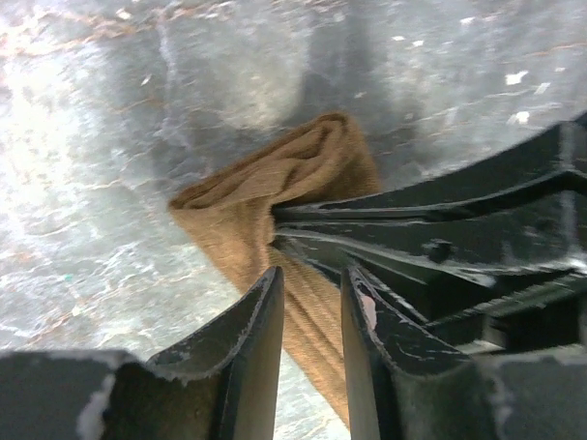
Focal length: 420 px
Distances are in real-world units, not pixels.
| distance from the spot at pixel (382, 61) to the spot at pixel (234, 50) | 0.065 meters |
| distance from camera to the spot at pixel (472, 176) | 0.142 meters |
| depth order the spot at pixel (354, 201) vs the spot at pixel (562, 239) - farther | the spot at pixel (354, 201) |
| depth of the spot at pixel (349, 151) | 0.175 meters |
